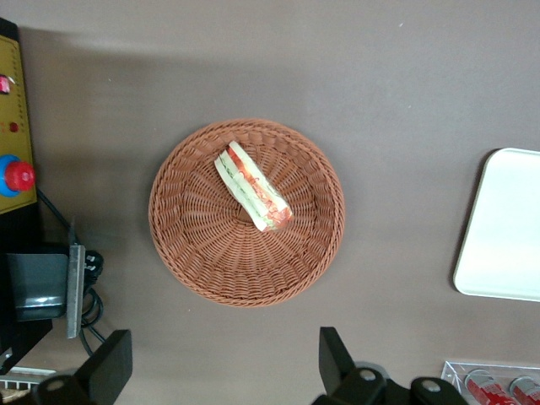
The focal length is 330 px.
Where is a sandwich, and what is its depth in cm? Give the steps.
Location: (253, 185)
Edges: (237, 199), (265, 177)
Size in the image = √((265 − 237)² + (199 − 177)²) = 36 px
Actual size ≈ 4.8 cm
Depth = focal length × actual size / size in the image = 330 × 4.8 / 36 = 44.0 cm
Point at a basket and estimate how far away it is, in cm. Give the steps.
Location: (202, 262)
Edges: (148, 213), (344, 213)
Size in the image = 344 − 148 = 196 px
Actual size ≈ 29.5 cm
Depth = focal length × actual size / size in the image = 330 × 29.5 / 196 = 49.7 cm
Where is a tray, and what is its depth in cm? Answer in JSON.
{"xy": [506, 229], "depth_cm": 57.3}
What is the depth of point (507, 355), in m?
0.638
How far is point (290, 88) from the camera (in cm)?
50.7
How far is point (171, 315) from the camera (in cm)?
59.0
